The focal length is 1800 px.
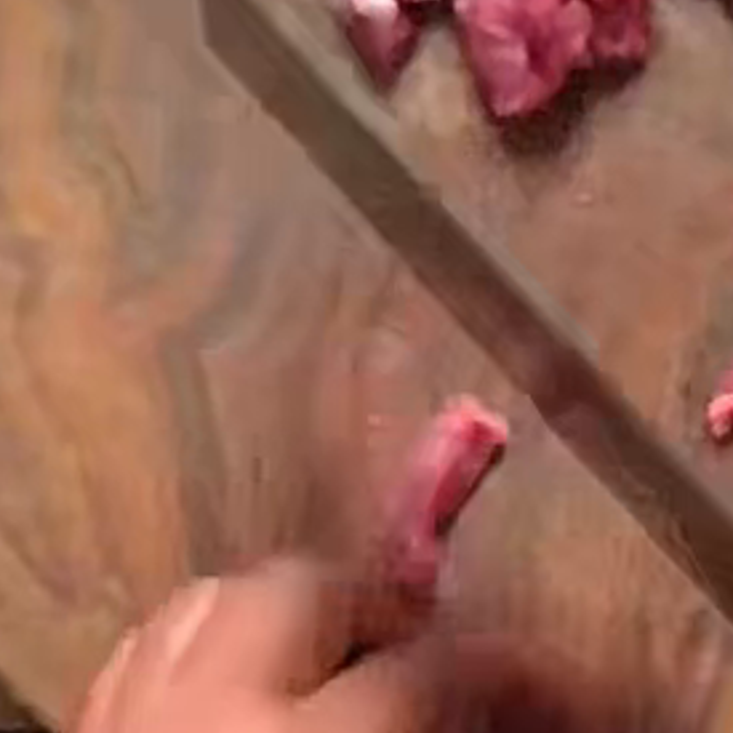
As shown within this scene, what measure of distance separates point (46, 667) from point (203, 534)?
4.6cm

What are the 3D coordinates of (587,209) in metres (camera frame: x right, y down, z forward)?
(0.056, -0.040, 0.452)

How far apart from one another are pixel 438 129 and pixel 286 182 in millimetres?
42

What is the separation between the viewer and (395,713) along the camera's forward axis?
37.7cm

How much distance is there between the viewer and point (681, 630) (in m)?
0.42

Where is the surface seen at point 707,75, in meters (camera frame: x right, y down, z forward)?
(0.088, -0.075, 0.455)

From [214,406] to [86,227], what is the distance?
0.06 meters

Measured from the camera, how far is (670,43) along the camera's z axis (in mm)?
457

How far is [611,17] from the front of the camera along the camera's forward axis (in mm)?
448

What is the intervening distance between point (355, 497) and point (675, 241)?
102 millimetres

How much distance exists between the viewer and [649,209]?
1.480 ft

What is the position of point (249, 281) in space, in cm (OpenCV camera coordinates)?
(-2.9, -2.2, 46.1)

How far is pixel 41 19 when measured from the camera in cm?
48.3

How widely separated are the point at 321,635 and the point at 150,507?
0.08 m

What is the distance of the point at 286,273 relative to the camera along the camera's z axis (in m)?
0.46

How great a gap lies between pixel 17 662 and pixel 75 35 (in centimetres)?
16.3

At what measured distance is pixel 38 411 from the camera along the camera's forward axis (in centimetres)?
45.4

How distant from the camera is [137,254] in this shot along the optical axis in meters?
0.47
